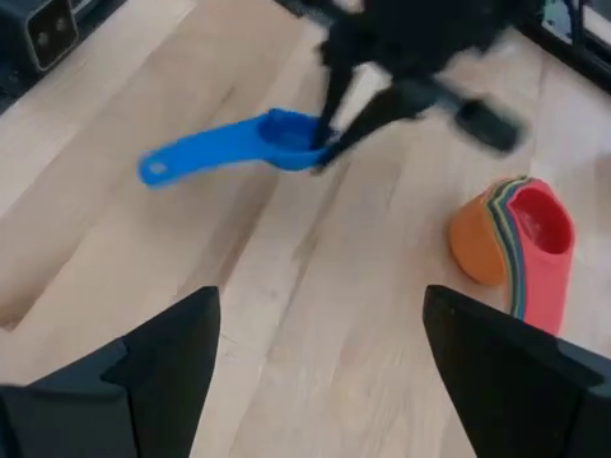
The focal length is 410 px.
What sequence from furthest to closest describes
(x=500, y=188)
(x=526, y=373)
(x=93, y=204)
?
(x=500, y=188)
(x=93, y=204)
(x=526, y=373)

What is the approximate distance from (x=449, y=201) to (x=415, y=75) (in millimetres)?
173

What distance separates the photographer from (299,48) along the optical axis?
384 millimetres

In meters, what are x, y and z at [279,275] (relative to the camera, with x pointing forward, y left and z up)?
(0.288, 0.019, -0.032)

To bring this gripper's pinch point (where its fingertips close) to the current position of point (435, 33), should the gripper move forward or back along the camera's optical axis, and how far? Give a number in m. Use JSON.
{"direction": "forward", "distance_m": 0.081}

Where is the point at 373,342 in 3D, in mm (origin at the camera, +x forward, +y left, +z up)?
(297, -48, -81)

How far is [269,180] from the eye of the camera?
0.316 metres

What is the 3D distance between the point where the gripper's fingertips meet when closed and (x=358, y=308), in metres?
0.201

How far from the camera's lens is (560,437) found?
0.208 ft

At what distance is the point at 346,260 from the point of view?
0.316 m

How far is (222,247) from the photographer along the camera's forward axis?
27.9 centimetres

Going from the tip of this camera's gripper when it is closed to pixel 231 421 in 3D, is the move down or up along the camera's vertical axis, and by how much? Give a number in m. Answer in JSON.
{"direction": "down", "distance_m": 0.095}

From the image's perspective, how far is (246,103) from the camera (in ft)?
1.099

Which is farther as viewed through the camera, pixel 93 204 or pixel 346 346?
pixel 346 346

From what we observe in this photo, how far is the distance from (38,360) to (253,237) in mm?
149

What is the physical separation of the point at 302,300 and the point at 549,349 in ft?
0.731

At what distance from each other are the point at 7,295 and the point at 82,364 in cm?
20.4

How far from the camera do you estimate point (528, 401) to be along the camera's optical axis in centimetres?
7.0

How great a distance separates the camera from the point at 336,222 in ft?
1.068

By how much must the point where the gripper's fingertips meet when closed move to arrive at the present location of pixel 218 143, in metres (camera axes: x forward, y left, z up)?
(0.143, 0.058, 0.072)

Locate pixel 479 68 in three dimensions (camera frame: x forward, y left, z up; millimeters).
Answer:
(486, -198, 185)

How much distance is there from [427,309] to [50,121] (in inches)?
10.72

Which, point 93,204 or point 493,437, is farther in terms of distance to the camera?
point 93,204

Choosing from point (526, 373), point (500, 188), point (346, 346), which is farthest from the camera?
point (500, 188)

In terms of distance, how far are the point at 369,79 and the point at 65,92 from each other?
0.878 feet

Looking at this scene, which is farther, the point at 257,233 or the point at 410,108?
the point at 257,233

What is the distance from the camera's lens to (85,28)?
0.302m
